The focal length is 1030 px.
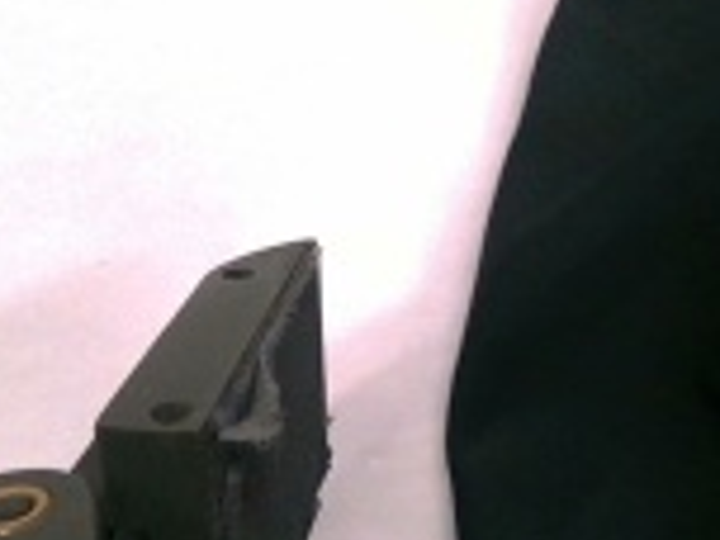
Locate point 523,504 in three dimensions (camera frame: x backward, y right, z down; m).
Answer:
(-0.125, 0.020, 0.029)

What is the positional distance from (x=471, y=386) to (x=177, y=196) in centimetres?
4.8

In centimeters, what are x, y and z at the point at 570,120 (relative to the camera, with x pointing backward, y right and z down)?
(-13.7, 2.9, -2.0)

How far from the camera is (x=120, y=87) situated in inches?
5.90

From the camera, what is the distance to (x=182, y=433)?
0.240 ft

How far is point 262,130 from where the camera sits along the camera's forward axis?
0.149 m

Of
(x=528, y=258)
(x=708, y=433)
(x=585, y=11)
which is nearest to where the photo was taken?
(x=708, y=433)

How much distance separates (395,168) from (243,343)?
68mm

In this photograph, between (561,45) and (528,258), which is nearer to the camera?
(528,258)

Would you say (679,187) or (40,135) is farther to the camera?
(40,135)

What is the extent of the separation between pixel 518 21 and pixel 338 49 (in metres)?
0.030

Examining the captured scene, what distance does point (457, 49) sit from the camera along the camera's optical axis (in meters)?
0.159

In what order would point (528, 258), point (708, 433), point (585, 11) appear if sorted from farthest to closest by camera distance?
point (585, 11) → point (528, 258) → point (708, 433)

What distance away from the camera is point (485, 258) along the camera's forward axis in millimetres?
140

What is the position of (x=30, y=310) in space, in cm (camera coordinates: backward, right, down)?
(-13.6, -4.1, 0.5)

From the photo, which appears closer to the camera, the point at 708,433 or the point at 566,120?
the point at 708,433

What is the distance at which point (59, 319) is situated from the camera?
0.135 meters

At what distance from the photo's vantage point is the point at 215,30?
0.155 meters

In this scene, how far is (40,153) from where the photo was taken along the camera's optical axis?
0.474ft

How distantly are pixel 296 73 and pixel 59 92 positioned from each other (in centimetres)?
3.3

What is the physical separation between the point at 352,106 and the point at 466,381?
45 millimetres

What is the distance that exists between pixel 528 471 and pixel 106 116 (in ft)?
0.247

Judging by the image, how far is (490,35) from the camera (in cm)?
16.1
